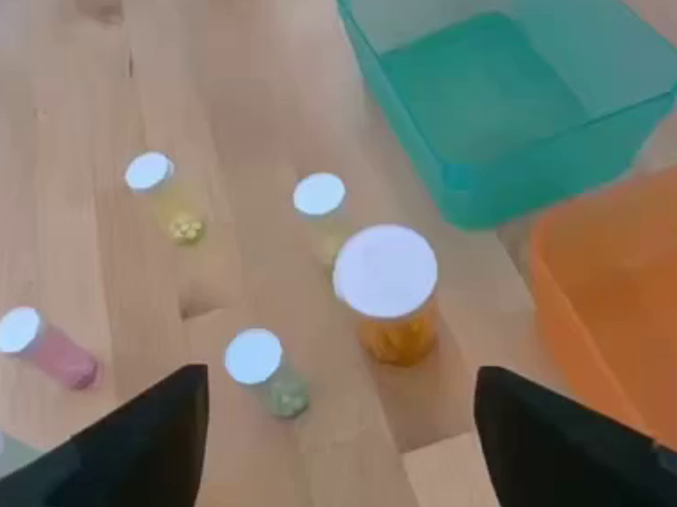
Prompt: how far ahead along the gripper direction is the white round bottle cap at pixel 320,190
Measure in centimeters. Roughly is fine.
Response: 19 cm

